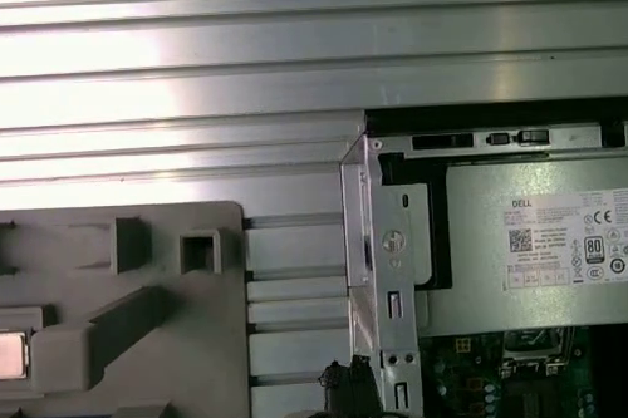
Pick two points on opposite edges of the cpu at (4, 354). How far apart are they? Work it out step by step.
Physical span ≈ 3.4 cm
Edges: (4, 332), (4, 379)
Span in the image = 379 - 332 = 47 px
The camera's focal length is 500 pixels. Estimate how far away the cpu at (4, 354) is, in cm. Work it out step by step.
Depth = focal length * physical span / span in the image = 500 * 3.4 / 47 = 36.2 cm
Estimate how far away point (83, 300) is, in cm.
36.8
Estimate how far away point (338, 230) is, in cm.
38.1
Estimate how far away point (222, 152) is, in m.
0.381
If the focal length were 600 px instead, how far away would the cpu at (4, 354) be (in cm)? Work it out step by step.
Depth = focal length * physical span / span in the image = 600 * 3.4 / 47 = 43.4 cm
